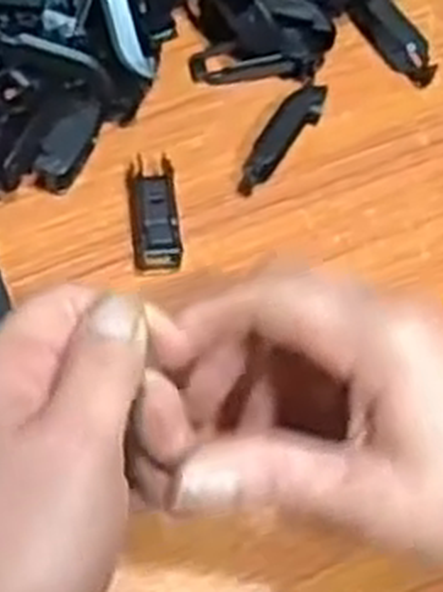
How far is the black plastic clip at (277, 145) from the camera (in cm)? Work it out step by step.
Edge pixels: (327, 86), (238, 188)
Actual size ≈ 5.6 cm
Size in pixels = √((327 − 238)² + (188 − 86)²) = 135 px
Focal length ≈ 1090 px
Depth = focal length × actual size ÷ size in pixels = 1090 × 5.6 ÷ 135 = 45.2 cm
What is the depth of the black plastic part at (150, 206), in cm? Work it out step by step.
Edge pixels: (140, 156), (153, 270)
Actual size ≈ 4.5 cm
Size in pixels = √((153 − 140)² + (270 − 156)²) = 115 px
Depth = focal length × actual size ÷ size in pixels = 1090 × 4.5 ÷ 115 = 42.7 cm
